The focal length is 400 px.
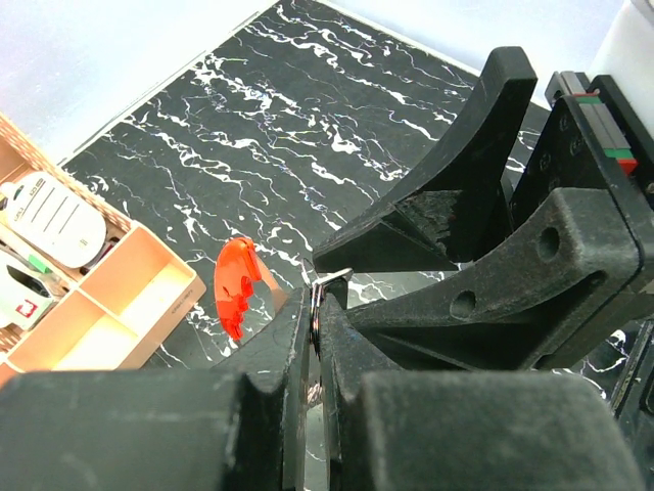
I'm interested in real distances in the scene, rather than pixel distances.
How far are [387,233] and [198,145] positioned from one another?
1.476 ft

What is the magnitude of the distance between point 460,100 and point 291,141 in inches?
10.16

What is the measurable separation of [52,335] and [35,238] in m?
0.154

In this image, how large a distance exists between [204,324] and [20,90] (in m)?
0.373

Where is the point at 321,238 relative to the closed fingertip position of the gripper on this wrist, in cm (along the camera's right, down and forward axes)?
(0.4, -3.0, 33.9)

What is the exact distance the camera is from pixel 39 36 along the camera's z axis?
18.71 inches

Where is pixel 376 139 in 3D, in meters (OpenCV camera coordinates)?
(0.079, -0.151, 0.557)

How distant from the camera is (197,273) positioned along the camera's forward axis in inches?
18.54

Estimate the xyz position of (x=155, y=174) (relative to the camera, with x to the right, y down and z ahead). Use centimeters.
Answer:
(-22.1, -9.9, 53.8)

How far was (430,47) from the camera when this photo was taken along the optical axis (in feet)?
2.162

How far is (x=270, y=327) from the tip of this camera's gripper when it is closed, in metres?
0.048

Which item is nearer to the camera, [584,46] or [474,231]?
[474,231]

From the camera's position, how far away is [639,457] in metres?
0.374

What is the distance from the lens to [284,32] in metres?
0.665

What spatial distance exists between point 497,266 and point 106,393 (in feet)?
0.340

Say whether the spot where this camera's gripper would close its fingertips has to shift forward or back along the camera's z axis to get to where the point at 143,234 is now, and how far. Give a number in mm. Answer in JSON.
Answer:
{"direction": "forward", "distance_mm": 258}

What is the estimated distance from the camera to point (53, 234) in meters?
0.458

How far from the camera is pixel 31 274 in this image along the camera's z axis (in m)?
0.351

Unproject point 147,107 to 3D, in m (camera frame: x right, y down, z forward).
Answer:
(-0.256, -0.209, 0.594)

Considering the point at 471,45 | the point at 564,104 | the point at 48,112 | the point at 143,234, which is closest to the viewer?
the point at 564,104

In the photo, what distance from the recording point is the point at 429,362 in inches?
5.92

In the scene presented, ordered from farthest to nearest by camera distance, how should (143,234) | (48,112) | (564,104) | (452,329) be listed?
1. (48,112)
2. (143,234)
3. (452,329)
4. (564,104)

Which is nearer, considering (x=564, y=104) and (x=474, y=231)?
(x=564, y=104)

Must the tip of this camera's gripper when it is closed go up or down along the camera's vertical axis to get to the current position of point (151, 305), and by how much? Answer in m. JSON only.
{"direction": "down", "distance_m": 0.045}

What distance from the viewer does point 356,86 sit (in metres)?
0.605

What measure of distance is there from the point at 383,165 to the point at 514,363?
17.08 inches

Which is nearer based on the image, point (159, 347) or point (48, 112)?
point (159, 347)
